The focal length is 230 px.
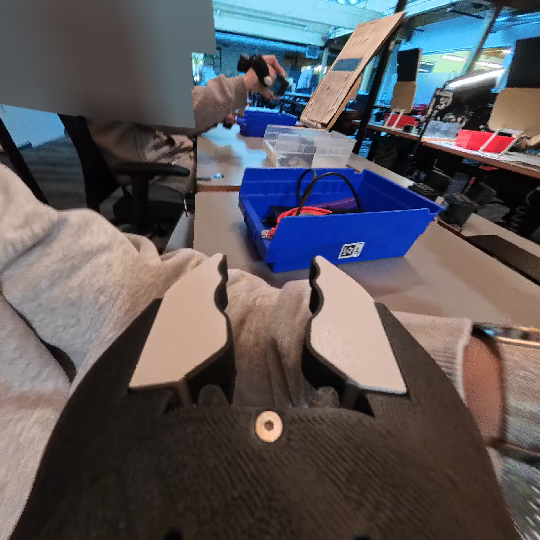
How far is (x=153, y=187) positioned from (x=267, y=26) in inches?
248.45

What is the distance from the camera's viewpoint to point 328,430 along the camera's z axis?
5.0cm

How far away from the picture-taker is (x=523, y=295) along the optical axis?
0.371 metres

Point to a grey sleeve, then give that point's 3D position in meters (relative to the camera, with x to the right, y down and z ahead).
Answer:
(87, 263), at (-0.145, -0.005, 0.181)

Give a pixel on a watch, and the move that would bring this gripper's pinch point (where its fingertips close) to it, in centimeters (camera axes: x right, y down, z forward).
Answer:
[488,331], offset (11.7, 4.0, -2.5)

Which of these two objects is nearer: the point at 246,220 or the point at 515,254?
the point at 246,220

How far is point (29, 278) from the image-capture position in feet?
0.531

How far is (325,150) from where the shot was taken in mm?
786

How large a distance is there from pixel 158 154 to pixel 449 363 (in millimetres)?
978

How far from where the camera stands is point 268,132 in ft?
2.914

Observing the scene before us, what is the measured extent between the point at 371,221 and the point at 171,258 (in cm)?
27.5

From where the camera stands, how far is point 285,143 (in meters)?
0.751

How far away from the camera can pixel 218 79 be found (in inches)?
28.69

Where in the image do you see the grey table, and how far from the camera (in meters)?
[438,277], 0.388 meters

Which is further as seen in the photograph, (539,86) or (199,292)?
(539,86)

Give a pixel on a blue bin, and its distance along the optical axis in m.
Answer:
(344,233), 0.336 m

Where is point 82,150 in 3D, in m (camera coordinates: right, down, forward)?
(-0.622, -0.395, 0.751)

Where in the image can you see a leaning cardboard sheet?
[347, 70]

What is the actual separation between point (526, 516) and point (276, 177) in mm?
479

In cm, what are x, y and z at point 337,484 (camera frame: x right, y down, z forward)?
(1.3, 4.0, 4.3)

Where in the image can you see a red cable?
[293, 211]

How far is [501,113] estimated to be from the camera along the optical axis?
1461mm
